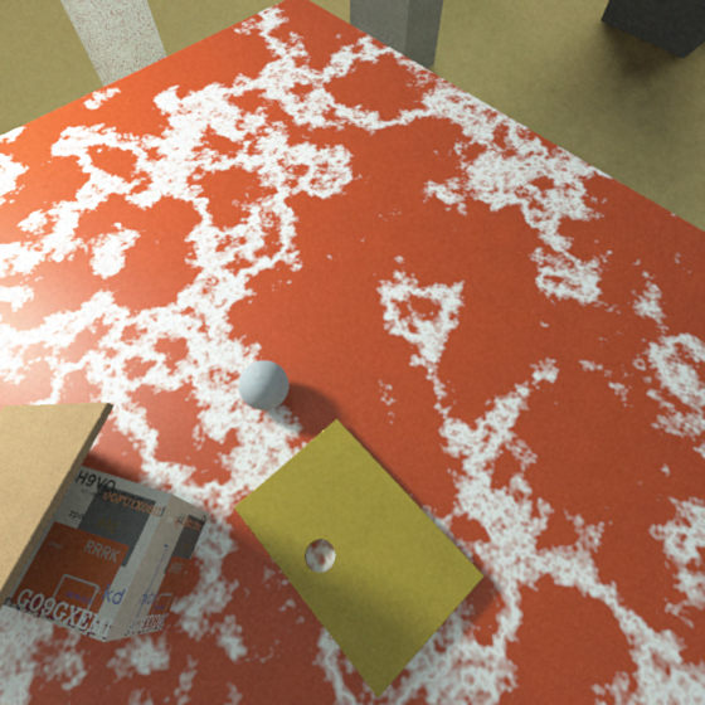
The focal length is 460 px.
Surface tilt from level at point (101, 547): 0 degrees
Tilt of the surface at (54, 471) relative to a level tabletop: 37 degrees
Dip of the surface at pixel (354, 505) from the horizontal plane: 0 degrees
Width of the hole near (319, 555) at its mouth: 23 millimetres
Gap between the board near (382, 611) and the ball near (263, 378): 42 millimetres
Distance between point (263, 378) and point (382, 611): 194 millimetres
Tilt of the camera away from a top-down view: 27 degrees
